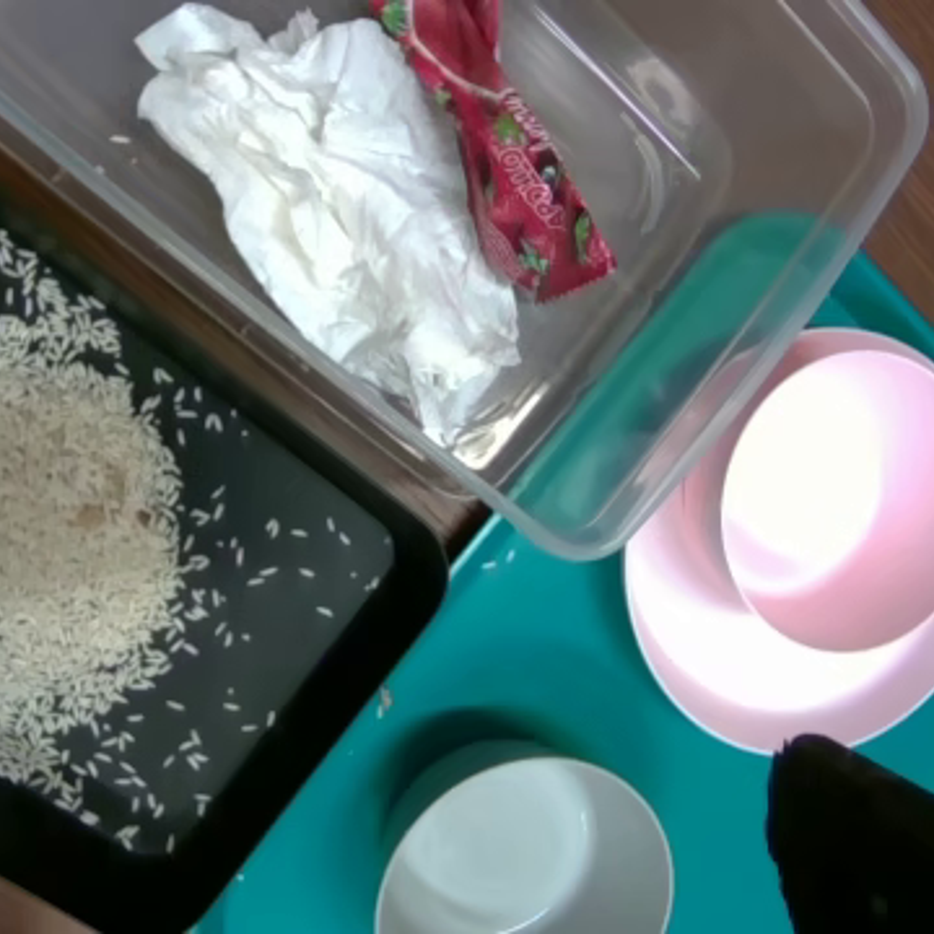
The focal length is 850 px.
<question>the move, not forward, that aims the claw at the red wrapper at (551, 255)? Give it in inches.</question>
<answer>Right: 2.4 in, up: 0.4 in.</answer>
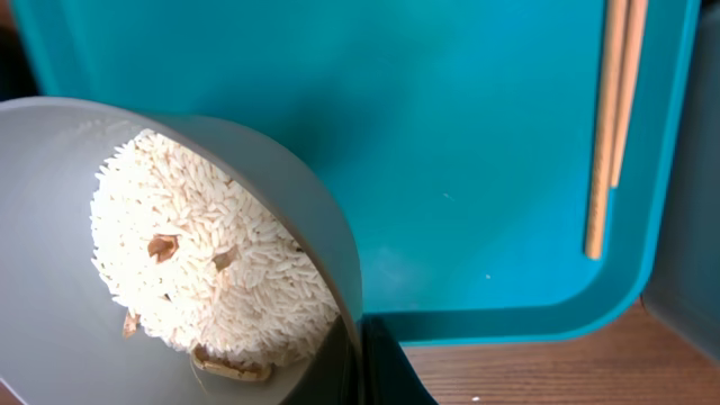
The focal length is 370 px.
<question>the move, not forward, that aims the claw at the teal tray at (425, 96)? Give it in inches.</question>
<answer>Right: 1.3 in, up: 1.6 in.</answer>
